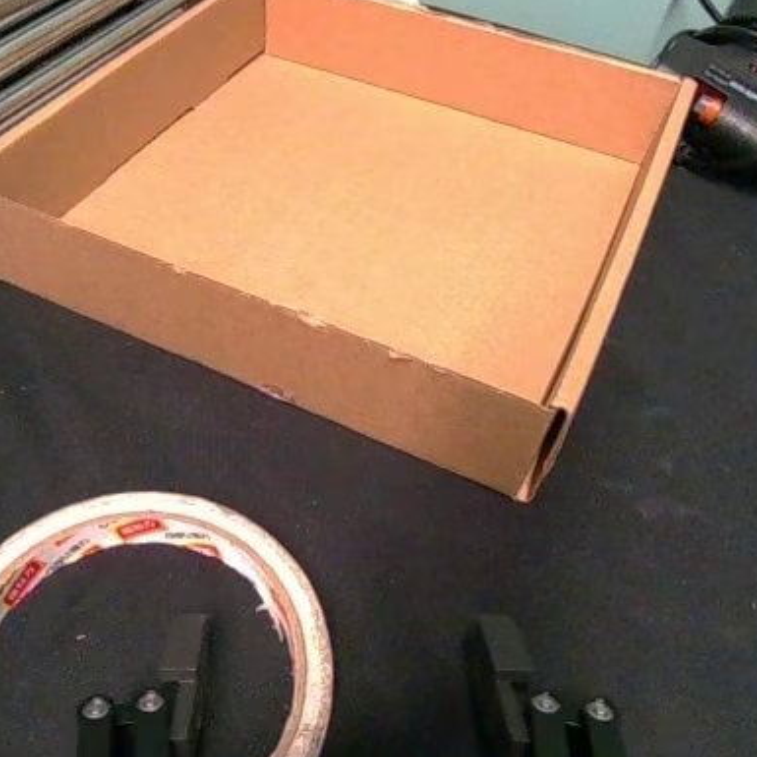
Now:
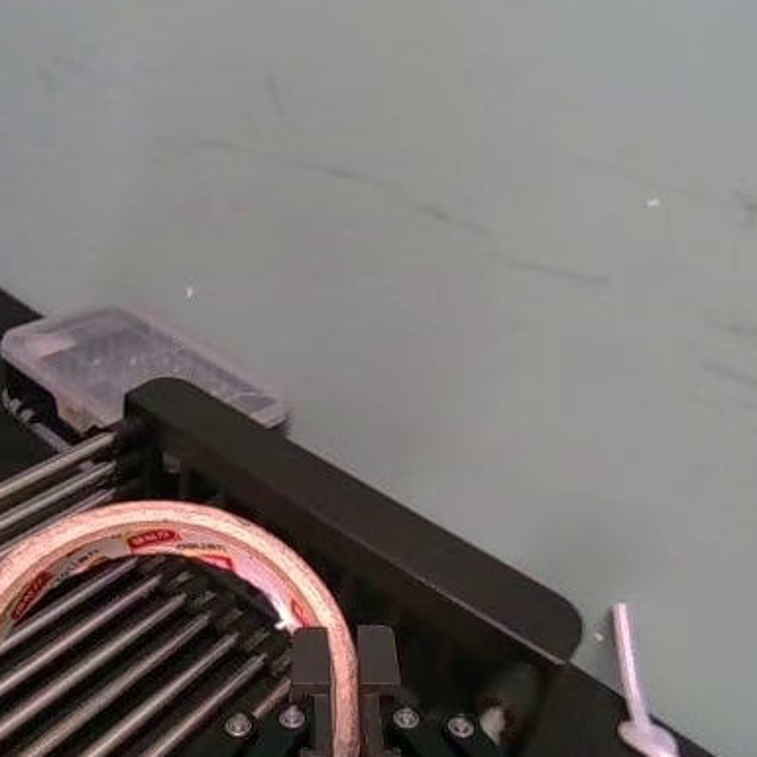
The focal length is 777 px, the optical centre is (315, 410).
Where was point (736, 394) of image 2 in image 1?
out of view
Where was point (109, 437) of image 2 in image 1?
out of view
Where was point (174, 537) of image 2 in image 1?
moved
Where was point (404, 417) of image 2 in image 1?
out of view
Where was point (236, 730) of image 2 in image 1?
on the gripper
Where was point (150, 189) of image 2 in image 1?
out of view
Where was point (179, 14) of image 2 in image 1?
out of view
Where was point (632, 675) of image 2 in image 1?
out of view
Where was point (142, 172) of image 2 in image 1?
out of view
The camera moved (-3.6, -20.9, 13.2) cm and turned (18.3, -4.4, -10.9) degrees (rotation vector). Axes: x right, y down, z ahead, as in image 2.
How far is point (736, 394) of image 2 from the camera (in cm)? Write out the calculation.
Same point in image 1: out of view, so can't triangulate
Depth by eye ≈ 28.6 cm
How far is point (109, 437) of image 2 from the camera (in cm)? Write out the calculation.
Same point in image 1: out of view, so can't triangulate
Depth by eye ≈ 34.0 cm
